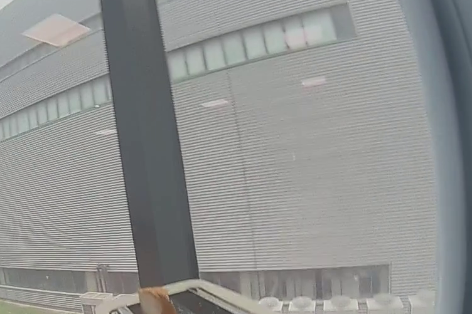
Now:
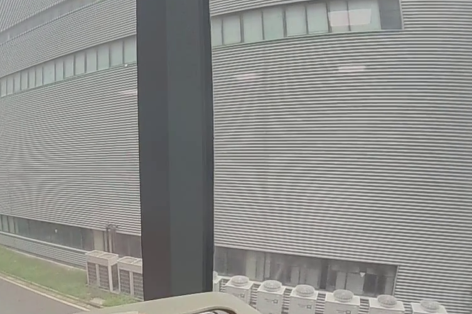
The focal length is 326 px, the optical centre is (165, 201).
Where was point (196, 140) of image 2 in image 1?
[170, 177]
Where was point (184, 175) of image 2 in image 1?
[165, 207]
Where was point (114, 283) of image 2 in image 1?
out of view
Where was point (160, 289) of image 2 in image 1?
hidden
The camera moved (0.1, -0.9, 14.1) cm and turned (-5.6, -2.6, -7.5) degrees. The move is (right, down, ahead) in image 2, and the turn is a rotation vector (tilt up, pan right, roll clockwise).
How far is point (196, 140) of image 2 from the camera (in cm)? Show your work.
In image 1: (170, 177)
Lens distortion: small
With the camera's turn undone = (170, 177) rotated by (5.6, 2.6, 7.5) degrees = (190, 146)
Disparity in x = 190 − 196 = -6 px, too small to triangulate
Depth by eye ≈ 58.5 cm
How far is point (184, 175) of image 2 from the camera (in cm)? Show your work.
In image 1: (165, 207)
Lens distortion: small
With the camera's turn undone = (165, 207) rotated by (5.6, 2.6, 7.5) degrees = (181, 176)
Disparity in x = 181 − 184 = -3 px, too small to triangulate
Depth by eye ≈ 57.3 cm
